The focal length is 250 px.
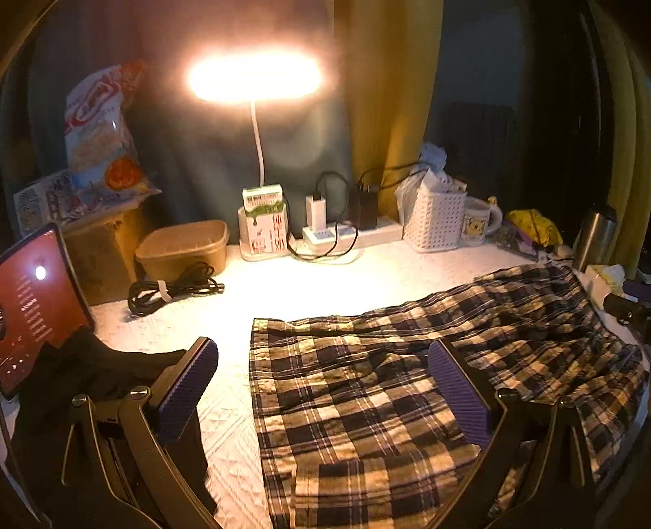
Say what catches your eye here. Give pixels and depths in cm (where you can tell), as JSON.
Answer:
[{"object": "small carton", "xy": [265, 220], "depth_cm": 38.8}, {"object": "red-lit tablet", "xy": [33, 301]}, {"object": "plaid pants", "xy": [407, 387], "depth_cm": 20.8}, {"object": "coiled black cable", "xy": [171, 287]}, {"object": "power strip", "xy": [350, 234], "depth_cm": 43.8}, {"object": "tan box", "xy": [183, 246], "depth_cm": 34.5}]

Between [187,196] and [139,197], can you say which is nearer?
[139,197]

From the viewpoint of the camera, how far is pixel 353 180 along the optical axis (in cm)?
42.6

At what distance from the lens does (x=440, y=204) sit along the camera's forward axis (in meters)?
0.380

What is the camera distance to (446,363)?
8.6cm

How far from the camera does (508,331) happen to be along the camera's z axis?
234mm

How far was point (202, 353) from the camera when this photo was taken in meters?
0.090

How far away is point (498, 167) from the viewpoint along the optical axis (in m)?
0.506

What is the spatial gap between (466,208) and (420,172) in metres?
0.114

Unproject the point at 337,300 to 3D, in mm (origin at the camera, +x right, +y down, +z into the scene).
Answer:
(19, 41, 327)

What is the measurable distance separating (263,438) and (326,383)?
3.12 inches

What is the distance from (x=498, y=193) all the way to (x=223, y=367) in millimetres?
723

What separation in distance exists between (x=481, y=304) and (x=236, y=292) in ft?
1.092

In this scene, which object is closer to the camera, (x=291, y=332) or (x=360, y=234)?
(x=291, y=332)

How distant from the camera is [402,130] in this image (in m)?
0.372

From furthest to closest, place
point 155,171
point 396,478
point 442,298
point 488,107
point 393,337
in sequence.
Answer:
point 488,107
point 155,171
point 442,298
point 393,337
point 396,478

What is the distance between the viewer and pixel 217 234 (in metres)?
0.379

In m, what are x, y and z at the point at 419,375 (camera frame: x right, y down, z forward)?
(0.094, 0.104, 0.217)
